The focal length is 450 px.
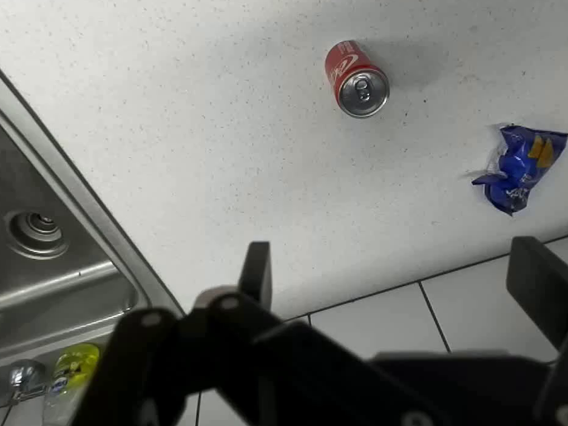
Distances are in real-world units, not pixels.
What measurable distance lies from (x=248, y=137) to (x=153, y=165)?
133 millimetres

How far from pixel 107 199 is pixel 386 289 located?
468 millimetres

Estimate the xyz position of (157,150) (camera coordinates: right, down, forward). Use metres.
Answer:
(-0.164, -0.082, 0.589)

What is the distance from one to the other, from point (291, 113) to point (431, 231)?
0.299m

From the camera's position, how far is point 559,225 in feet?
2.285

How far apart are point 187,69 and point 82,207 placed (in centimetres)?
25.9

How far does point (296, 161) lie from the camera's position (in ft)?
1.982

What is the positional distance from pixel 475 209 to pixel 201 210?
1.351 feet

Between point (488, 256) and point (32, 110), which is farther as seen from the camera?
point (488, 256)

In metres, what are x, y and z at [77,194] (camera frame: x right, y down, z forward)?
(-0.282, -0.026, 0.627)

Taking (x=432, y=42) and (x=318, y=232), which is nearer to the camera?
(x=432, y=42)

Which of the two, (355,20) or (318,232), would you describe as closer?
(355,20)

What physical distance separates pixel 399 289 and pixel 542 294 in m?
0.647

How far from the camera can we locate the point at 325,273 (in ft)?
2.408

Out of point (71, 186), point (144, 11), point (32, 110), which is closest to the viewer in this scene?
point (144, 11)

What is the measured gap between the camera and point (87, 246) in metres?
0.813

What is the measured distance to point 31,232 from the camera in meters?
0.798

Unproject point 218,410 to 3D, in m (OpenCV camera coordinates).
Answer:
(-0.102, 0.310, 0.705)

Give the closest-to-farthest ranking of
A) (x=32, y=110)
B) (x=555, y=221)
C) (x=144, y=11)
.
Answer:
(x=144, y=11), (x=32, y=110), (x=555, y=221)

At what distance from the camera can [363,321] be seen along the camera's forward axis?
73.8 centimetres

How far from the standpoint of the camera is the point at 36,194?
29.35 inches

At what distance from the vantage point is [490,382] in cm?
8.6

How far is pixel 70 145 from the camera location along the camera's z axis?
0.582 metres
